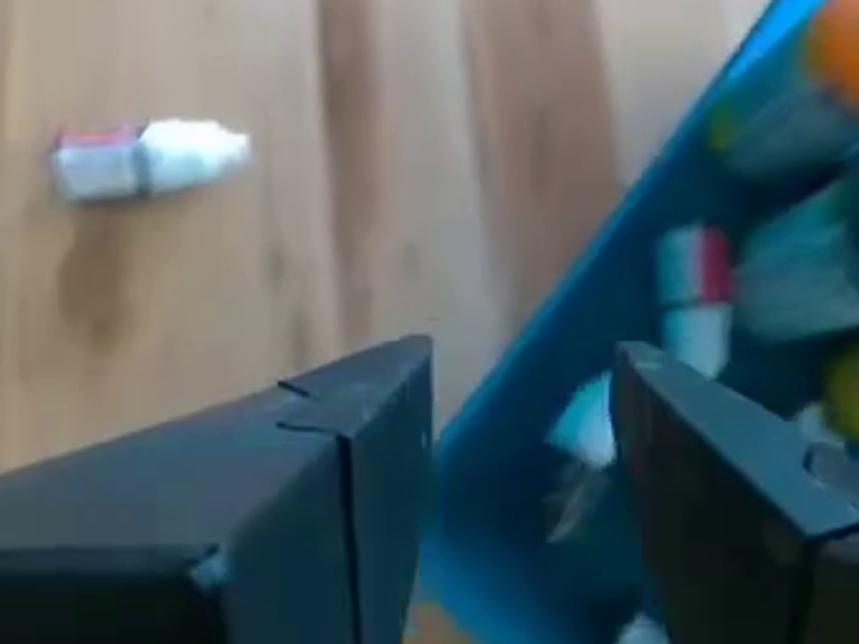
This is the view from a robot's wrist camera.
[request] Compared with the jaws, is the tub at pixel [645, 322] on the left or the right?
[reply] My answer: right.
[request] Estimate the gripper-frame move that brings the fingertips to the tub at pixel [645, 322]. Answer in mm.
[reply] It's 43 mm to the right, 51 mm down and 113 mm forward in the gripper's frame.
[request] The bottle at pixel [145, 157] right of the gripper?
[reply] No.
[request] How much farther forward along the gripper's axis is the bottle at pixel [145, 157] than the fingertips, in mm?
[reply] Estimated 112 mm.
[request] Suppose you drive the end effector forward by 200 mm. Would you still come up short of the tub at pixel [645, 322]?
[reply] No.
